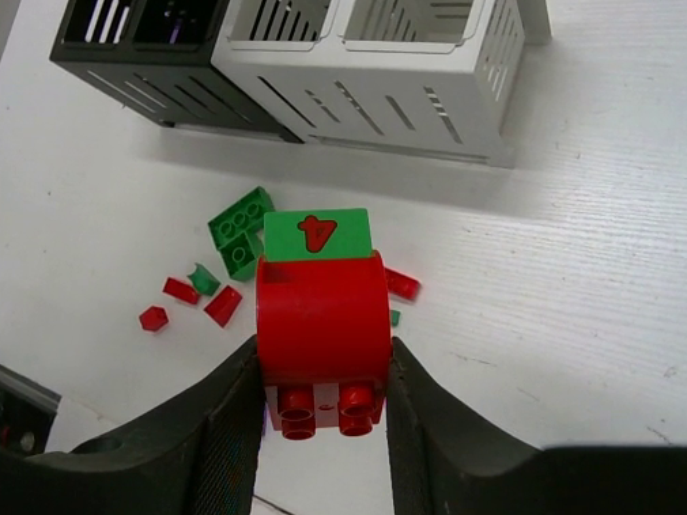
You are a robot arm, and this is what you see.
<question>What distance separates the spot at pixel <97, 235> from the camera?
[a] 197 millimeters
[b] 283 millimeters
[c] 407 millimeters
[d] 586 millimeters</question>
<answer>d</answer>
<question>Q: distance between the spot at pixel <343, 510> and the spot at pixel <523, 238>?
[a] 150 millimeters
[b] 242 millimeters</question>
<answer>b</answer>
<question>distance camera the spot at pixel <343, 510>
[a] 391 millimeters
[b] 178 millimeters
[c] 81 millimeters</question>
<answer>a</answer>
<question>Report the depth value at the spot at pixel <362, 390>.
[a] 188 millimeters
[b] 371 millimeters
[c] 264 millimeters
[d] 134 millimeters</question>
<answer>d</answer>
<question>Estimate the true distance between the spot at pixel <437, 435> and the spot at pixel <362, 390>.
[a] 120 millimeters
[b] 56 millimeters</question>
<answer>b</answer>
